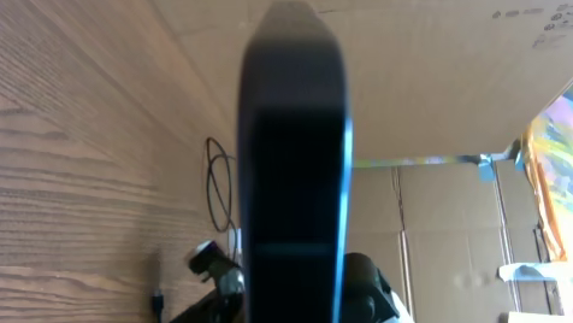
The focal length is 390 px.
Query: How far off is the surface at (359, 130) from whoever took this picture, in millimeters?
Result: The range from the camera to the surface at (359, 130) is 1047 mm.
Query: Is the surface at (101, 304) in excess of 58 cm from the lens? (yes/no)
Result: no
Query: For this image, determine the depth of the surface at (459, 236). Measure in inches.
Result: The range from the camera to the surface at (459, 236) is 46.4 in.
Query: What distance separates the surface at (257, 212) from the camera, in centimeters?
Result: Along the camera's viewing axis, the surface at (257, 212) is 5.2 cm out.
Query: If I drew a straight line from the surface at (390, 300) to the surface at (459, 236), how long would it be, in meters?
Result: Straight-line distance, the surface at (390, 300) to the surface at (459, 236): 0.866 m.
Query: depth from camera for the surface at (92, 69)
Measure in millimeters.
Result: Along the camera's viewing axis, the surface at (92, 69) is 403 mm out.
